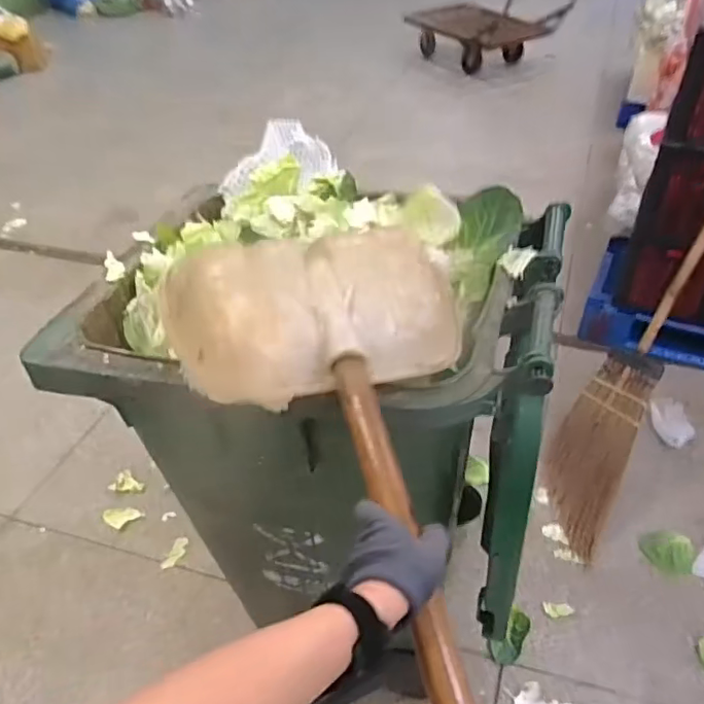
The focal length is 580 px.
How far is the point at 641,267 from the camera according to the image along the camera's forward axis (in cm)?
203.8

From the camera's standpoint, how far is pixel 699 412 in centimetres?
217.1

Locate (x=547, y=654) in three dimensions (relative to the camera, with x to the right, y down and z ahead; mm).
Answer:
(509, 787, 1383)

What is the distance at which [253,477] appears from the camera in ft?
2.975

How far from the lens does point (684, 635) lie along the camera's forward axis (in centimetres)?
138.6

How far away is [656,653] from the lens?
4.469 ft

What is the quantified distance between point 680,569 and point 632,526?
176 mm

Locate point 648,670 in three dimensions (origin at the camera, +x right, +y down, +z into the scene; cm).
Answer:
(75.6, 80.8, 133.0)

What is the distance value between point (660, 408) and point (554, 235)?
127.2 centimetres

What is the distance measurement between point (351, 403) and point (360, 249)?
226mm

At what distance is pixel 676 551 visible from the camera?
5.024 feet

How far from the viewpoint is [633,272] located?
82.06 inches

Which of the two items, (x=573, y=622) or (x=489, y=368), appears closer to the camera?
(x=489, y=368)

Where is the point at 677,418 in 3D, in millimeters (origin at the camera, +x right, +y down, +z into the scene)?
(1061, 224, 1826)

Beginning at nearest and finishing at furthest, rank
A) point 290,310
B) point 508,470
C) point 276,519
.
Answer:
point 290,310 → point 508,470 → point 276,519

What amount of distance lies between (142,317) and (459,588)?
103.5cm

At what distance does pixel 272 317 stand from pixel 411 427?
0.773 feet

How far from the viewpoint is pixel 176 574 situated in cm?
159.7

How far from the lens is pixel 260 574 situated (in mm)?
1127

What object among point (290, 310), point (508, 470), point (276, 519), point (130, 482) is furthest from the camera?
point (130, 482)

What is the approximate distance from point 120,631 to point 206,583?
0.247 metres

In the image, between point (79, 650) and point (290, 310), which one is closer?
point (290, 310)
